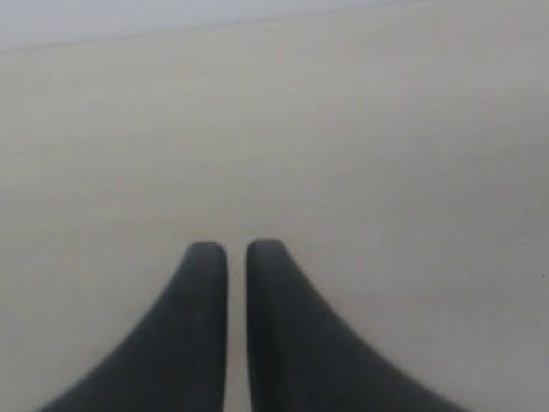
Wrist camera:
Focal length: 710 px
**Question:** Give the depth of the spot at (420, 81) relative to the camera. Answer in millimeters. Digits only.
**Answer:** 549

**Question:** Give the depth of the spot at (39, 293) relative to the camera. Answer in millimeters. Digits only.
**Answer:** 400

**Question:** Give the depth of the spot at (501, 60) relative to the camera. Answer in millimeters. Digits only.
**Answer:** 566

